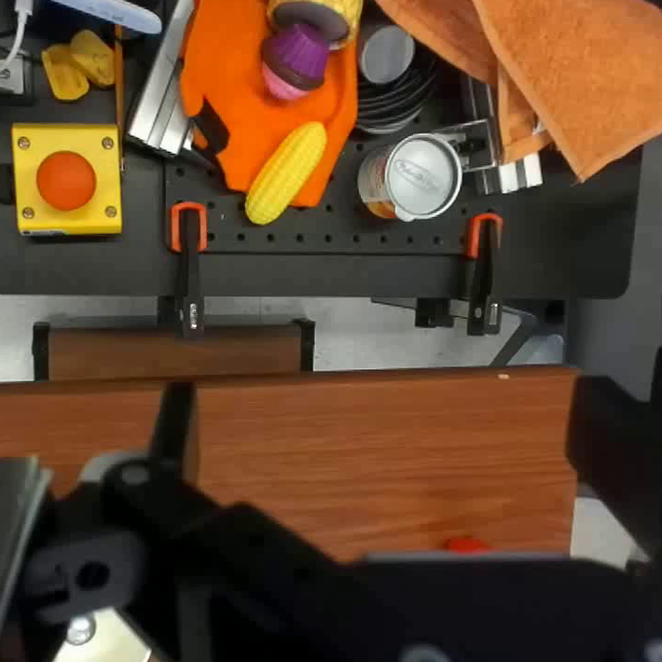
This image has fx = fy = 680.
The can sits 54cm from the camera.
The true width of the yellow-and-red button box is 8cm.
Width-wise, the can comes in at 8cm.
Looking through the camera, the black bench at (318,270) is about 60cm away.
